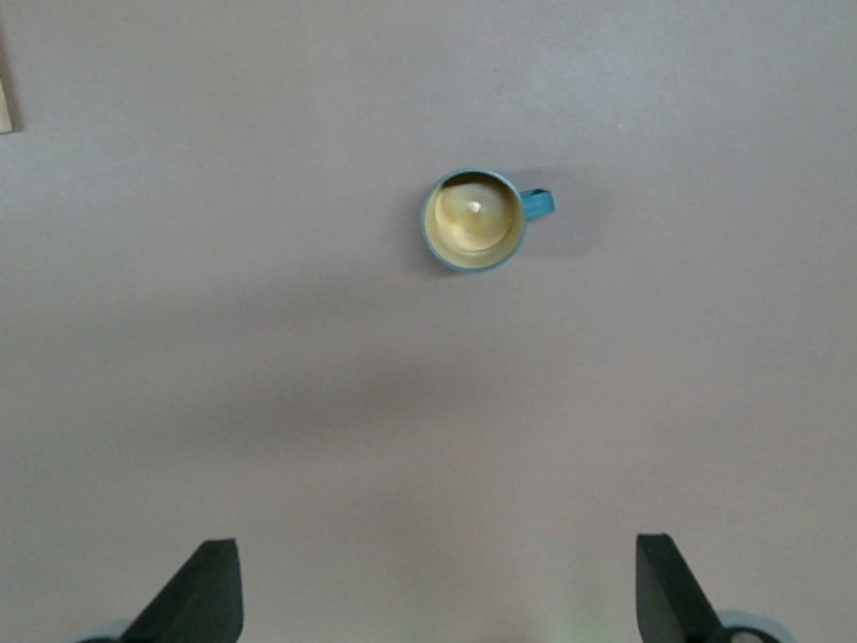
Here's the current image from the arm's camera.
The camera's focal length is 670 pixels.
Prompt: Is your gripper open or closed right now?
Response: It is open

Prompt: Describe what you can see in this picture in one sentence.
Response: A blue mug with a cream-coloured inside stands on a plain greyish surface, with two dark gripper fingers at the bottom edge and a bit of a pale object at the left edge.

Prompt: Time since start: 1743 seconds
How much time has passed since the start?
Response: 1743 seconds

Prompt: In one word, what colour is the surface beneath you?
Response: Grey

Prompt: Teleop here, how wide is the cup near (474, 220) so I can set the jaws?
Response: 3.7 in

